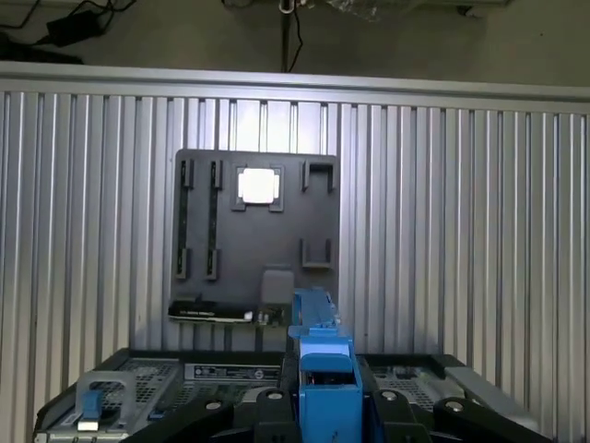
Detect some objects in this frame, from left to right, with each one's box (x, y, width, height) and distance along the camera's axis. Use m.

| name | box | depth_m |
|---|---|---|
| black power adapter | [43, 10, 60, 37] | 1.259 |
| dark gray plastic tray | [171, 150, 168, 155] | 0.449 |

